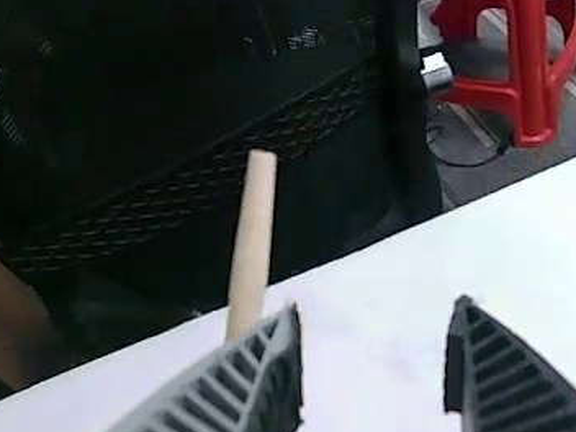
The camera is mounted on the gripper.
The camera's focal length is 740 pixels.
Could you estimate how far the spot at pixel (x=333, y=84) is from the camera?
0.646 metres

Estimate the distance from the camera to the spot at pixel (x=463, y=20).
1.678 metres

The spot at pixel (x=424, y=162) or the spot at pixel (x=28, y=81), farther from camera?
the spot at pixel (x=424, y=162)

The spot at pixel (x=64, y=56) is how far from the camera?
0.556 metres

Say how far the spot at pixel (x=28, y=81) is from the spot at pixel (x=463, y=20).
1.308 metres

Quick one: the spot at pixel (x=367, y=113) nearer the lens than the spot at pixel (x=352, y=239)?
yes

